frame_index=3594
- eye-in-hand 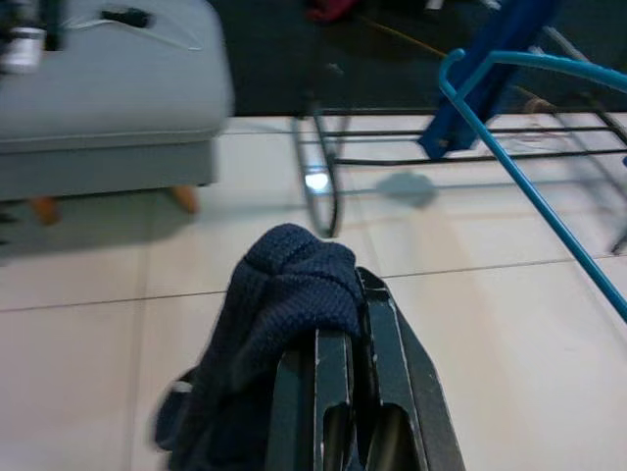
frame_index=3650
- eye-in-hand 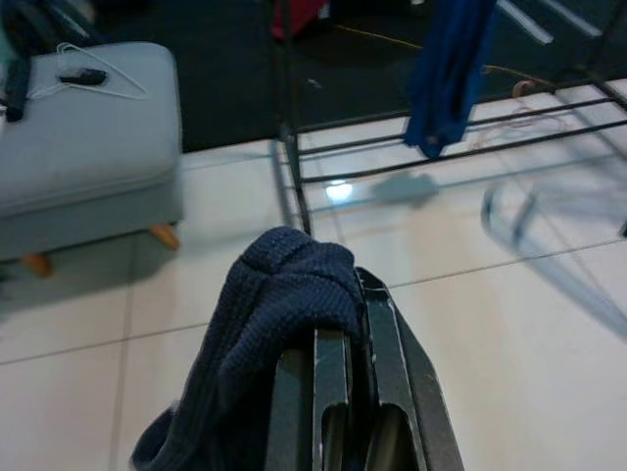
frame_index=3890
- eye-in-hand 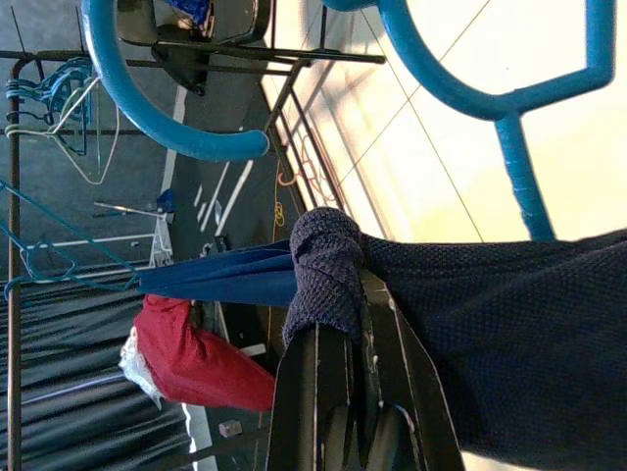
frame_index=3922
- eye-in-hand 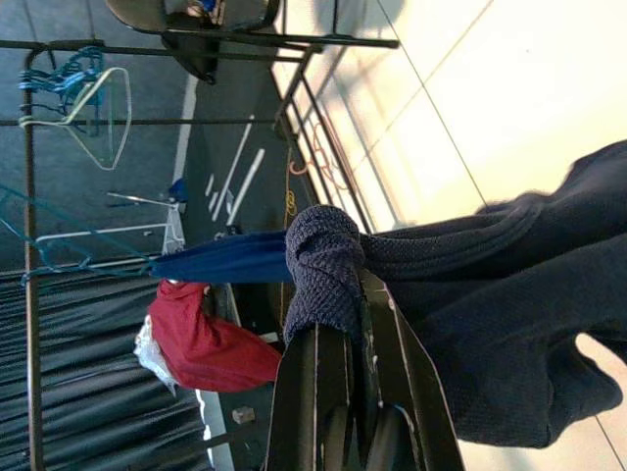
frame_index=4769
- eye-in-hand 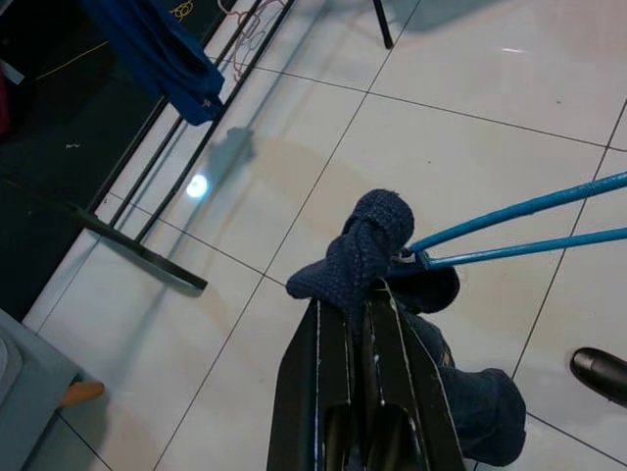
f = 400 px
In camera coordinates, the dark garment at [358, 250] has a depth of 9.0 centimeters.
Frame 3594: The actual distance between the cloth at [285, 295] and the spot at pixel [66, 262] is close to 100.1 centimeters.
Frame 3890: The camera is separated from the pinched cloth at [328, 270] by 8.8 centimeters.
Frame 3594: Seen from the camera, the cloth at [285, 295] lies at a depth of 8.2 centimeters.
